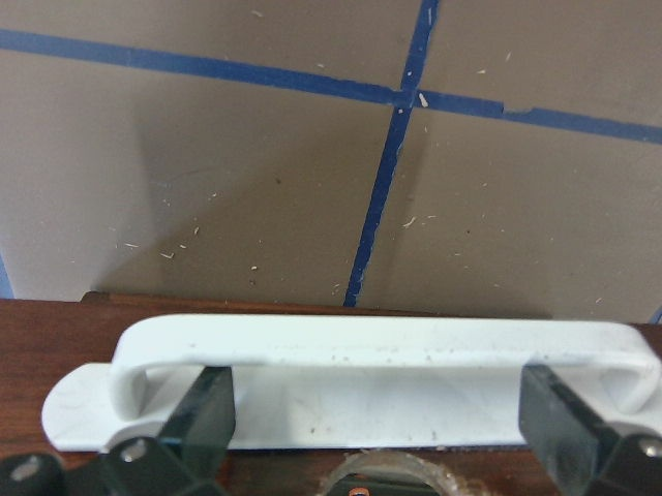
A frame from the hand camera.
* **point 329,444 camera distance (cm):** 17
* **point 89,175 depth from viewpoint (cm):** 27
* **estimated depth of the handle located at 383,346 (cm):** 14
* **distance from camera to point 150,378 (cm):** 16
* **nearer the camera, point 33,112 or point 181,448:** point 181,448
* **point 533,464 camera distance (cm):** 18
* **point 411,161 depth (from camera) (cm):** 28
